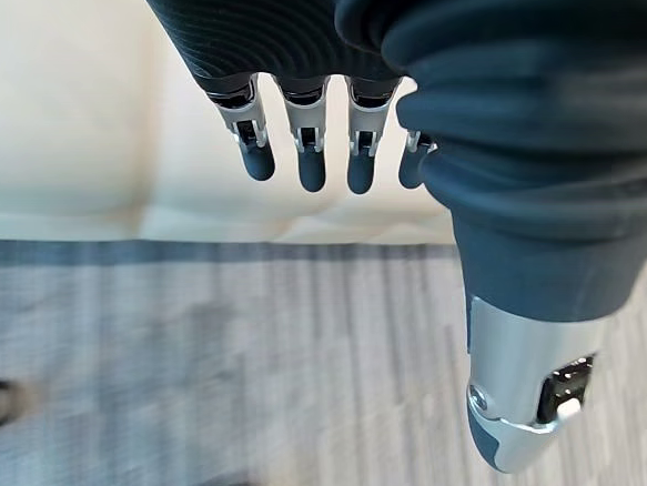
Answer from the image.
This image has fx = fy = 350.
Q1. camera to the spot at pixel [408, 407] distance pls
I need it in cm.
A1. About 77.5 centimetres.

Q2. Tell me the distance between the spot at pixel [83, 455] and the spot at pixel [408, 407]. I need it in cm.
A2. About 61.3 centimetres.

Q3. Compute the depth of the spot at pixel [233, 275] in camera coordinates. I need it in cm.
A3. About 62.2 centimetres.

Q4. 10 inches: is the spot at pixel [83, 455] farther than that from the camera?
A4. Yes.

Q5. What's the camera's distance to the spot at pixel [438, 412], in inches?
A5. About 32.3 inches.

